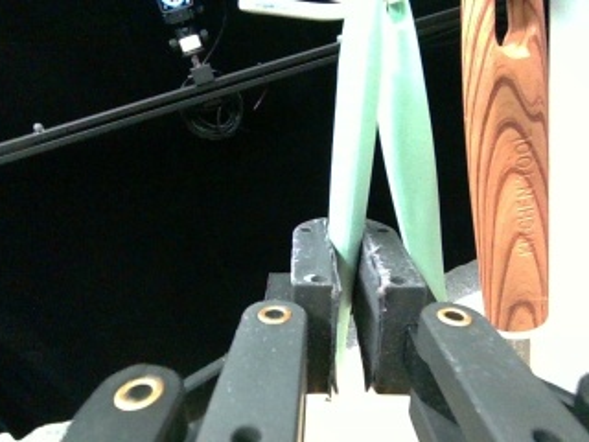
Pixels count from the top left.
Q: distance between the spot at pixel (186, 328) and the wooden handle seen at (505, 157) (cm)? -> 114.3
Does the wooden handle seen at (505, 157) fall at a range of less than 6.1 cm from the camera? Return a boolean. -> False
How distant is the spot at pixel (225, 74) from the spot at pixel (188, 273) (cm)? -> 52.3
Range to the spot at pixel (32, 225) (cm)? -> 93.0
